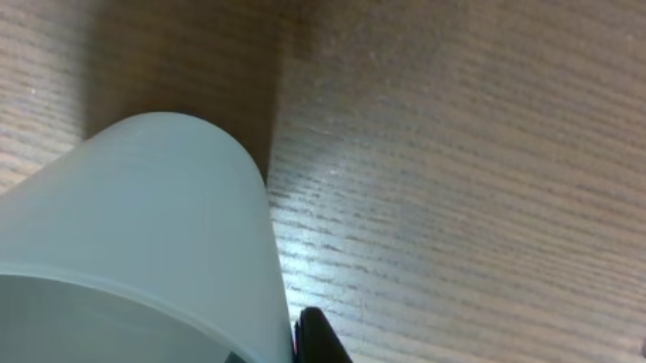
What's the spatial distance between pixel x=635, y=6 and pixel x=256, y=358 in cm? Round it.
approx. 13 centimetres
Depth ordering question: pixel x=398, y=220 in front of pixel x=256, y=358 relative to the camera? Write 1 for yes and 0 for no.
0
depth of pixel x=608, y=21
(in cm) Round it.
approx. 13 centimetres
